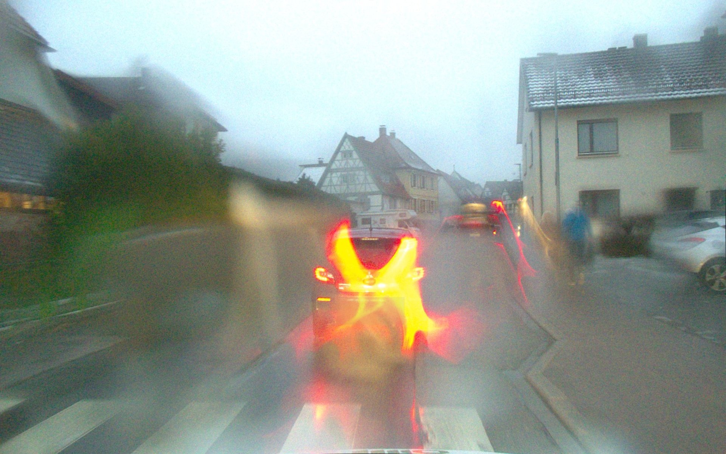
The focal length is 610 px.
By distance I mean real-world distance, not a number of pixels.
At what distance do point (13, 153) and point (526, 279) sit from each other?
14.0 meters

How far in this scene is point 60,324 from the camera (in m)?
9.34

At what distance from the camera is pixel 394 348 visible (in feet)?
25.1

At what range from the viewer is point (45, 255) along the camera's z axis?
1546cm

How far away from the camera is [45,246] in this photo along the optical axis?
1545cm

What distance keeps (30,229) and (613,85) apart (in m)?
22.0

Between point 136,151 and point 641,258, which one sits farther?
point 641,258

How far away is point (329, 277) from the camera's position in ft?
25.5

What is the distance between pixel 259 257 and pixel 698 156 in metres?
17.4

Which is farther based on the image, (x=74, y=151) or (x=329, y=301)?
(x=74, y=151)

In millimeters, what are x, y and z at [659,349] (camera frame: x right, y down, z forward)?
(3456, 1426, 7261)

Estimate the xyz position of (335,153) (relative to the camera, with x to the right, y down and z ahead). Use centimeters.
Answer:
(-360, -714, 6545)

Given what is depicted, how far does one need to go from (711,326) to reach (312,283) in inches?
218

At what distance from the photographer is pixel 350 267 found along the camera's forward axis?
7.78 meters

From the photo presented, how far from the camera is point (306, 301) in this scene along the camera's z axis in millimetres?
7782

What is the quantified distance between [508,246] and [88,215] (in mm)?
19411

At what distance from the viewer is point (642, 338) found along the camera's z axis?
787cm

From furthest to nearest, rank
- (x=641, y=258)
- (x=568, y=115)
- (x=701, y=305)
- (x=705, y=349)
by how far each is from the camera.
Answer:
(x=568, y=115)
(x=641, y=258)
(x=701, y=305)
(x=705, y=349)

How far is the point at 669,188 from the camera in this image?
24078 millimetres

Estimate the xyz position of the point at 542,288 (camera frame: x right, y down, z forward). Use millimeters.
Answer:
(4013, 1442, 14145)

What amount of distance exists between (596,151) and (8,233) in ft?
68.9

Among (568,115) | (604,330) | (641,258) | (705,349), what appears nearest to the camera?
(705,349)

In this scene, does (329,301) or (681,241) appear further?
(681,241)
